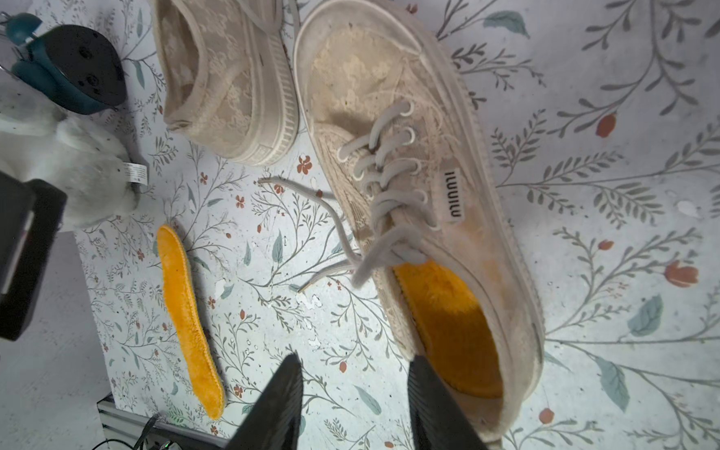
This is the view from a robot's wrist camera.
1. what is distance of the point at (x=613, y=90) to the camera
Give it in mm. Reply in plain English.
The camera sees the point at (x=613, y=90) at a depth of 145 millimetres.
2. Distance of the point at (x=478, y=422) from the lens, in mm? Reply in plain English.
The point at (x=478, y=422) appears at a camera distance of 124 millimetres.
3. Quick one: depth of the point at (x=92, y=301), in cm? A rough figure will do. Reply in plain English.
Looking through the camera, the point at (x=92, y=301) is about 51 centimetres away.
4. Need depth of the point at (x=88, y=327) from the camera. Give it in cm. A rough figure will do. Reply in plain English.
Relative to the camera, the point at (x=88, y=327) sits at a depth of 57 centimetres.
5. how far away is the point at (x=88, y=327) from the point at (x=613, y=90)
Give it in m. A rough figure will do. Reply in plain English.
A string stretched from the point at (x=613, y=90) to the point at (x=88, y=327) would measure 0.86 metres.
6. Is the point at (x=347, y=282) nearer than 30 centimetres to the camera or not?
yes
